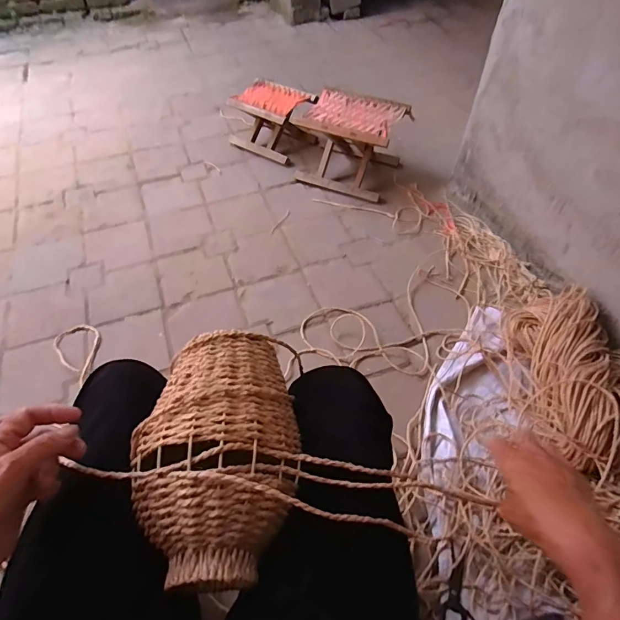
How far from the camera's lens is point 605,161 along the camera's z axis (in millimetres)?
948

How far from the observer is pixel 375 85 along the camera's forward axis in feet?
7.174

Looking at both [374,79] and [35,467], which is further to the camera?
[374,79]

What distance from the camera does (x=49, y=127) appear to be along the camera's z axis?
177.9 cm

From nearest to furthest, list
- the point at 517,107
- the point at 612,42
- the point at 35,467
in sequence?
the point at 35,467, the point at 612,42, the point at 517,107

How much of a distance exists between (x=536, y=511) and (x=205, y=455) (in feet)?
0.929

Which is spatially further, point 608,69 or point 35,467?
point 608,69

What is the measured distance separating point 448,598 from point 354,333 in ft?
1.918

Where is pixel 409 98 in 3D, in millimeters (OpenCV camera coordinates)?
(503, -1069, 2089)

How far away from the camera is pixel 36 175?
62.10 inches

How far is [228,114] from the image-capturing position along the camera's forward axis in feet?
5.878

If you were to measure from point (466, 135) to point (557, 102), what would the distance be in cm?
34.1

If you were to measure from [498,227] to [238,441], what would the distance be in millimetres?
1253

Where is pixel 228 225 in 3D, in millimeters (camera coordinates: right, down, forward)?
(-276, -284, 1395)

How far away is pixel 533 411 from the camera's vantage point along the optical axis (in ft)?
3.061

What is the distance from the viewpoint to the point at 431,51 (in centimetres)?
233.1

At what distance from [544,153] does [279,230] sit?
78.5 centimetres

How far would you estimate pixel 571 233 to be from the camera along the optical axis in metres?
1.100

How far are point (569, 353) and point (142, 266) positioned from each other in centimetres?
117.4

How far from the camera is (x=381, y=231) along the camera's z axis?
54.01 inches

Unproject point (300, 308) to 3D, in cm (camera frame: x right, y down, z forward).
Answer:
(-2.5, -0.5, 115.2)

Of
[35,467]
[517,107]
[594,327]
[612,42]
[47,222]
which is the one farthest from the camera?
[47,222]

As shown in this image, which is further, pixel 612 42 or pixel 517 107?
pixel 517 107
